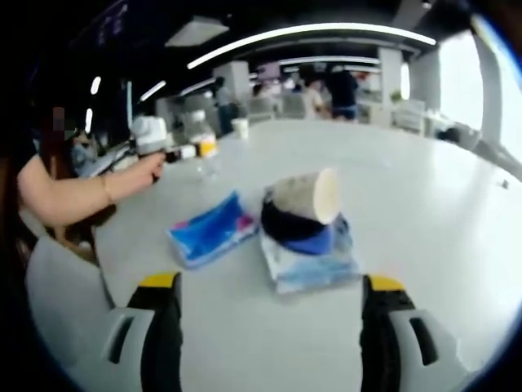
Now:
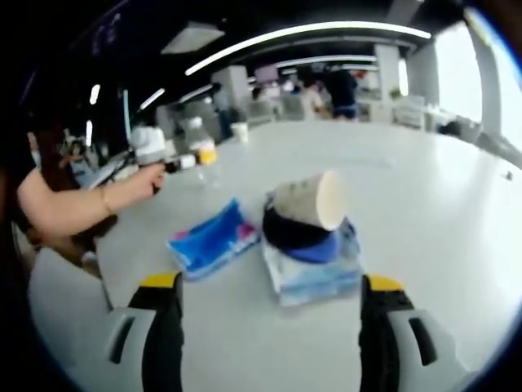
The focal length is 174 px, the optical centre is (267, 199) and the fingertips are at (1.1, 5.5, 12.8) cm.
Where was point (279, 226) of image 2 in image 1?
[277, 219]
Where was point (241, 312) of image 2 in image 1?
[239, 299]
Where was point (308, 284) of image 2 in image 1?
[303, 274]
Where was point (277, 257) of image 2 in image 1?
[274, 248]
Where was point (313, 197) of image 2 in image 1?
[311, 192]
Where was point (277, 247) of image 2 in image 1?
[275, 238]
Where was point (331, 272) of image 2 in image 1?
[325, 263]
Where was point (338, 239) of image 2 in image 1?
[332, 233]
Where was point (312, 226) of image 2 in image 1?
[308, 220]
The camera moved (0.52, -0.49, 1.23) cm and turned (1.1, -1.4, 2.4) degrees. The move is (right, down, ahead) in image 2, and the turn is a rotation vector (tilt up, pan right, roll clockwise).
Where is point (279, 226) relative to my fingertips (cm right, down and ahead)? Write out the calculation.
In image 1: (277, 219)
Lens distortion: small
With the camera's turn undone = (277, 219) rotated by (-1.1, 1.4, -2.4) degrees = (282, 222)
Parallax in y = 222 − 226 = -4 px, too small to triangulate
Depth ≈ 24.0 cm
Right of the camera = (x − centre x) × depth / focal length = (279 − 267) × 24.0 / 174 = 1.7 cm
Down from the camera = (y − centre y) × depth / focal length = (226 − 199) × 24.0 / 174 = 3.7 cm
Offset = (right, down, depth) − fingertips = (1.7, 3.7, 24.0) − (1.1, 5.5, 12.8) = (0.6, -1.8, 11.2) cm
Would closing now pinch that exact spot? no
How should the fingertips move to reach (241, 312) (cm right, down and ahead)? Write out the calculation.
In image 1: (239, 299)
Lens distortion: too large to triangulate
Depth ≈ 16.3 cm
Right of the camera ≈ -2.9 cm
Down from the camera ≈ 12.6 cm
Offset = (right, down, depth) − fingertips = (-2.9, 12.6, 16.3) − (1.1, 5.5, 12.8) = (-4.0, 7.1, 3.5) cm
Would closing now pinch that exact spot? no
